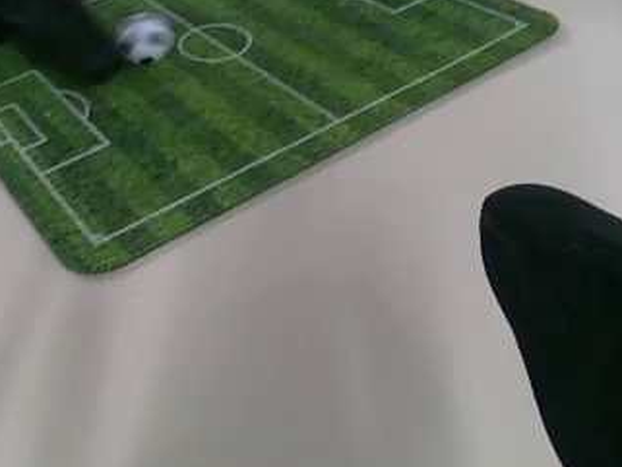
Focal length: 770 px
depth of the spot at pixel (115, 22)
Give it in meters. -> 0.357 meters
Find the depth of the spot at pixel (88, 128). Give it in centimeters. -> 29.2 centimeters
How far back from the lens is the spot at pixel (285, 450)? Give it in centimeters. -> 18.8 centimeters
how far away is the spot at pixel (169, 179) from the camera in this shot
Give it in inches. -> 10.5 inches
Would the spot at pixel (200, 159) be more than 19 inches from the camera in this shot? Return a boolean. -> false
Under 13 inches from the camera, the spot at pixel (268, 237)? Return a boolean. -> true
